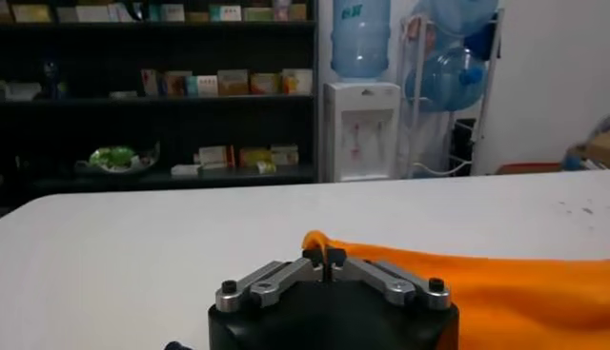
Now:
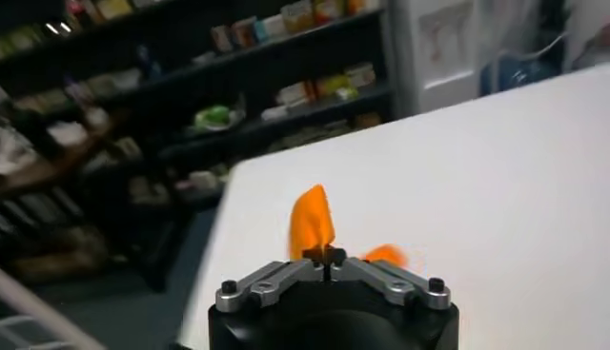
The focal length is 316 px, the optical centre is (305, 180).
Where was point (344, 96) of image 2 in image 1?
[261, 170]
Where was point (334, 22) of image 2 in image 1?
[267, 95]
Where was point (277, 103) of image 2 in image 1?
[193, 161]
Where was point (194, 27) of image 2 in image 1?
[124, 63]
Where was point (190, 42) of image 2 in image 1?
[114, 76]
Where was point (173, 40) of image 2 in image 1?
[96, 69]
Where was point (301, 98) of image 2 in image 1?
[220, 162]
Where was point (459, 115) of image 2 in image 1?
[329, 194]
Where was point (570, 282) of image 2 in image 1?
out of view
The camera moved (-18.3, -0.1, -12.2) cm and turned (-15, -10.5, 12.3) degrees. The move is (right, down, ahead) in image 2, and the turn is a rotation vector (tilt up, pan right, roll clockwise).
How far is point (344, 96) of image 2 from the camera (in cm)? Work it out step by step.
Match in image 1: (261, 170)
Lens distortion: small
With the camera's turn undone = (261, 170) rotated by (15, 10.5, -12.3) degrees = (308, 89)
Disparity in x = 308 - 344 = -36 px
Pixels from centre = 308 - 305 = 3 px
Depth = (focal length · move right - pixels from centre · move ahead) / disparity = (316 · (-18.3) - 3 · (-12.2)) / (-36) = (-5782.8 - (-36.6)) / (-36) = -5746.2 / (-36) = 159.6 cm
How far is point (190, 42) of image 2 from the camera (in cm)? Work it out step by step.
Match in image 1: (114, 76)
Lens distortion: small
With the camera's turn undone = (114, 76) rotated by (15, 10.5, -12.3) degrees = (144, 30)
Disparity in x = 144 - 190 = -46 px
Pixels from centre = 144 - 305 = -161 px
Depth = (focal length · move right - pixels from centre · move ahead) / disparity = (316 · (-18.3) - (-161) · (-12.2)) / (-46) = (-5782.8 - 1964.2) / (-46) = -7747 / (-46) = 168.4 cm
